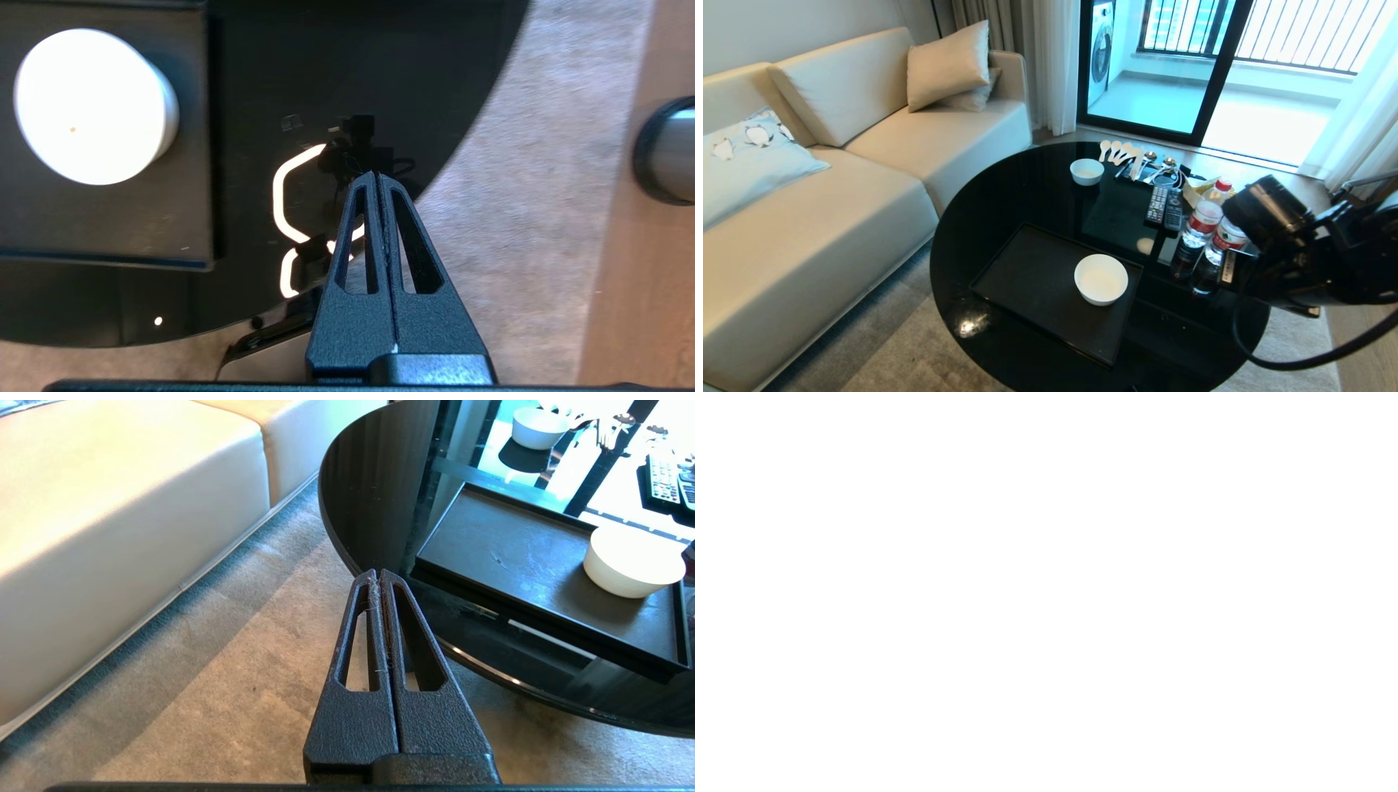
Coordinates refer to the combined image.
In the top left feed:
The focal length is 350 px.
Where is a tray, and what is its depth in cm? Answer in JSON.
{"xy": [109, 229], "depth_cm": 34.7}
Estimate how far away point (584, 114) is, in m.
0.736
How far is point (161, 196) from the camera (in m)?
0.340
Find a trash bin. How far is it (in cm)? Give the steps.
Pixel: (668, 150)
Endpoints: (663, 106), (663, 202)
Span in the image = 202 - 106 = 96 px
Physical span ≈ 20.4 cm
Distance from the camera = focal length · physical span / span in the image = 350 · 20.4 / 96 = 74.4 cm
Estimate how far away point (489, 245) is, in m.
0.795
